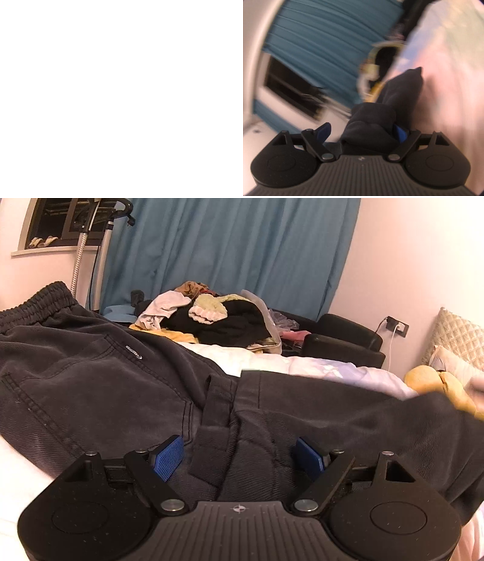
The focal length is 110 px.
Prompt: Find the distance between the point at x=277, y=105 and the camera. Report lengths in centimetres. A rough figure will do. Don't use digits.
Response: one hundred seventy-four centimetres

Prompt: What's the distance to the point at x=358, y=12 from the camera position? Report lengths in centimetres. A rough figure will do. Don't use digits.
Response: one hundred twenty-six centimetres

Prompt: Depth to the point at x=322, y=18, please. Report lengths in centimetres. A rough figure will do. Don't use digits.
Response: one hundred twenty-five centimetres

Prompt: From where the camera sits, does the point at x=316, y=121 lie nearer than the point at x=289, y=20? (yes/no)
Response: no

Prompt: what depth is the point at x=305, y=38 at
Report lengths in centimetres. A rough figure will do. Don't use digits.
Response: one hundred thirty-two centimetres

